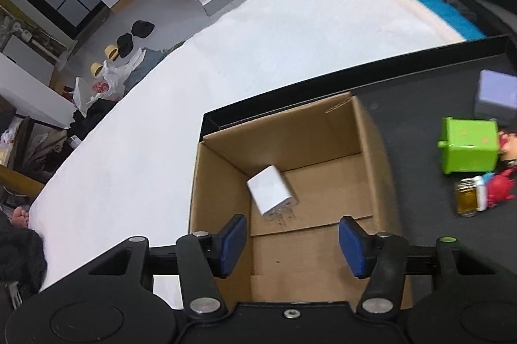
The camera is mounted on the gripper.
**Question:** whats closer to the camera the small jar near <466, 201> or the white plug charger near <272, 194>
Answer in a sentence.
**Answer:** Comparing how far the small jar near <466, 201> and the white plug charger near <272, 194> are from the camera, the nearer is the small jar.

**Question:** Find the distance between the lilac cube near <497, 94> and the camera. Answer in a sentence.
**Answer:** The lilac cube near <497, 94> appears at a camera distance of 21.4 cm.

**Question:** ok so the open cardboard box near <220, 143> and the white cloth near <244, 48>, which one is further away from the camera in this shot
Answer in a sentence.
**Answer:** Measured from the camera, the farther of the open cardboard box near <220, 143> and the white cloth near <244, 48> is the white cloth.

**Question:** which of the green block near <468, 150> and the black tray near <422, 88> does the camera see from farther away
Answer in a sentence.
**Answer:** Of the green block near <468, 150> and the black tray near <422, 88>, the more distant from the viewpoint is the black tray.

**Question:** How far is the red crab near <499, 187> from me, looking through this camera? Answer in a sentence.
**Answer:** Looking through the camera, the red crab near <499, 187> is about 20.1 cm away.

